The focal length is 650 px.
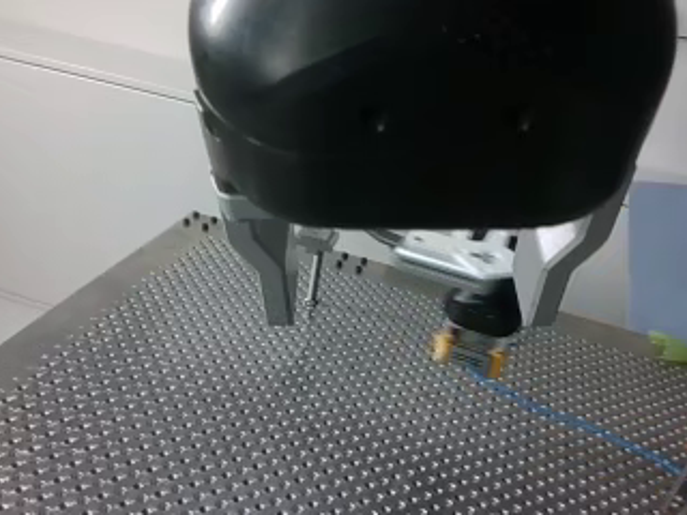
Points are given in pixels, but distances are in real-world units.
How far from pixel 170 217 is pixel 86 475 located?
1.082 meters

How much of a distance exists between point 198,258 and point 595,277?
78.0 centimetres

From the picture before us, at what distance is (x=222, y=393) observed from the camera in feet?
2.162

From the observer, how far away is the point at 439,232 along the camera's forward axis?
0.503m

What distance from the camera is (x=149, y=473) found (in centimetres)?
55.7

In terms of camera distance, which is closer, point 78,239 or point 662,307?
point 662,307

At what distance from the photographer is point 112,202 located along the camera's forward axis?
5.270 ft

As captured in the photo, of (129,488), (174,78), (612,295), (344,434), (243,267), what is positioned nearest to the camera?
(129,488)

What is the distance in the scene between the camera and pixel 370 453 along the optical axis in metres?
0.613

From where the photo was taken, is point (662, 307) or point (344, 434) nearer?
point (344, 434)

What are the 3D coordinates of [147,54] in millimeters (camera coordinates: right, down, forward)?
(-488, -504, 1661)

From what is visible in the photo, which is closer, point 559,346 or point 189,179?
point 559,346

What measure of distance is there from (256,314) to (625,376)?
1.515 feet

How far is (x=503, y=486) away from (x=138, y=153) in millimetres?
1199

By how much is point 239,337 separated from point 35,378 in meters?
0.211

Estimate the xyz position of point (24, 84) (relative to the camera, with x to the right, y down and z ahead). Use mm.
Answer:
(-730, -395, 1535)

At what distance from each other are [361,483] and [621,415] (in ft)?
1.089

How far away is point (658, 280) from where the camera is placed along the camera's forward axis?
39.34 inches

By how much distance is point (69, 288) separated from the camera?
1.788m

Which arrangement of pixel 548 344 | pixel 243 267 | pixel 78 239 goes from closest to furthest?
pixel 548 344 < pixel 243 267 < pixel 78 239

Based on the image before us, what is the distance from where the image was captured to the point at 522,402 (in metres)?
0.715

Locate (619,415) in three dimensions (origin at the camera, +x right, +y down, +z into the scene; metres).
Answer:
(0.311, 0.178, 0.724)

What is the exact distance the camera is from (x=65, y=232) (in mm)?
1695
